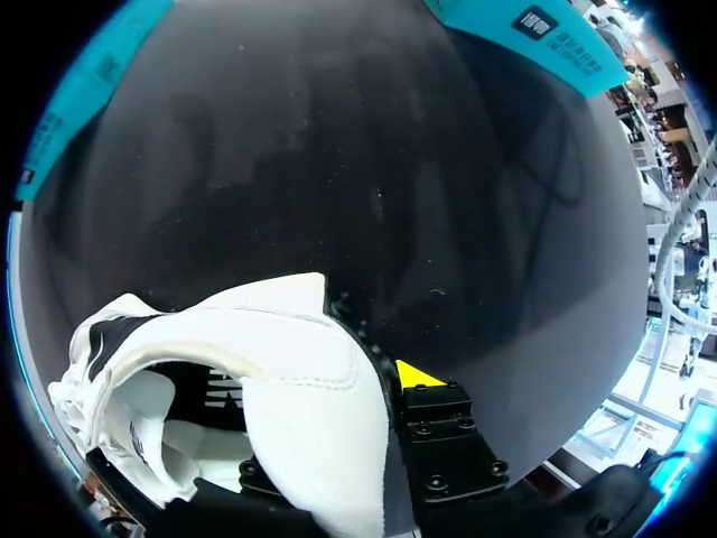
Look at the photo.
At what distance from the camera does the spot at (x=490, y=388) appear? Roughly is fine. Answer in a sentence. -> The spot at (x=490, y=388) sits about 174 mm away.
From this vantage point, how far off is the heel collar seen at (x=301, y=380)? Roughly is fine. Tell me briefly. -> 58 mm.
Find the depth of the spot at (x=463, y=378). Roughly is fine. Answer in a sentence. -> That's 167 mm.
